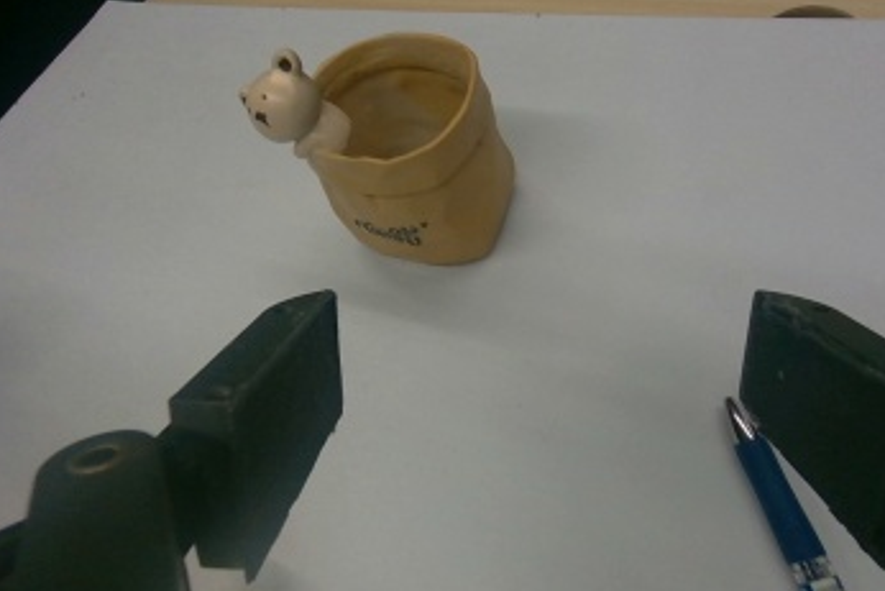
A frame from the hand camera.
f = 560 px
the cup grasp width (cm): 7.3
the cup at (415, 154) → the blue pen at (776, 502) length (cm): 16.4
